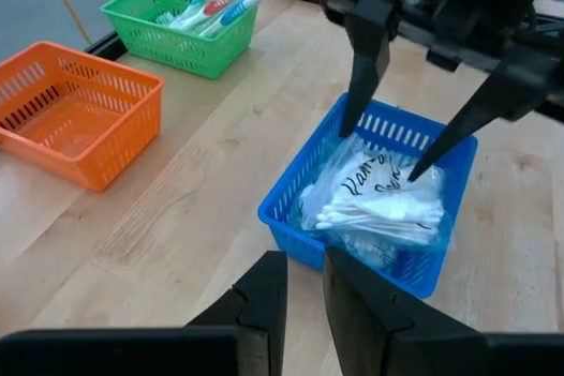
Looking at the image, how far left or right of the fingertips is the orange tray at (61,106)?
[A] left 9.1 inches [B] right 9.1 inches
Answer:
[A] left 9.1 inches
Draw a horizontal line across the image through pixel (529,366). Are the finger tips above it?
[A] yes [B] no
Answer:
[A] yes
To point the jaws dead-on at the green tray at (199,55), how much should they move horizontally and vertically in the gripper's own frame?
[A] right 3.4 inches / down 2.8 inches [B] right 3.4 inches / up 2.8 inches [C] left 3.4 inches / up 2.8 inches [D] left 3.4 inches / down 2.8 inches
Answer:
[C] left 3.4 inches / up 2.8 inches
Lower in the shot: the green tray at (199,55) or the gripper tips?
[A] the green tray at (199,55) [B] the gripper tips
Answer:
[B] the gripper tips
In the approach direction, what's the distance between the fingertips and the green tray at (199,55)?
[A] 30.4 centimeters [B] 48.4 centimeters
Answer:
[A] 30.4 centimeters
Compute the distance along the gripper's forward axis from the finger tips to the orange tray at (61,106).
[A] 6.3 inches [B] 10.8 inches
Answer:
[B] 10.8 inches
